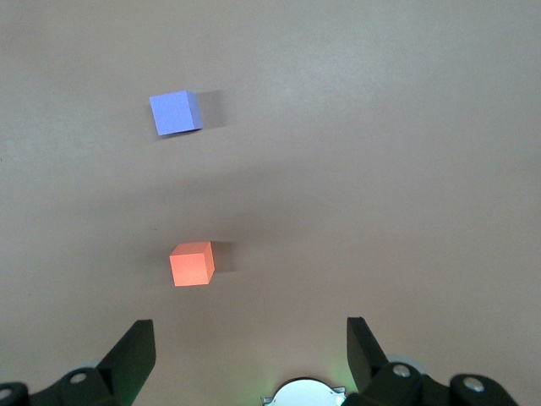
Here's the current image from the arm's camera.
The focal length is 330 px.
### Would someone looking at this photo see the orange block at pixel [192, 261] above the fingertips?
yes

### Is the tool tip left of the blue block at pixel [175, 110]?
no

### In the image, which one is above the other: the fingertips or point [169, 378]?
the fingertips

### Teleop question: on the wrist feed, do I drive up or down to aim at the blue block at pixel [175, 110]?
up

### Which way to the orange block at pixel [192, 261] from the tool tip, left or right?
left

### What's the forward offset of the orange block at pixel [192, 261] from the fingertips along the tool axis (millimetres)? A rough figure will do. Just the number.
408

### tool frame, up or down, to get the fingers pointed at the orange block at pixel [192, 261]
down

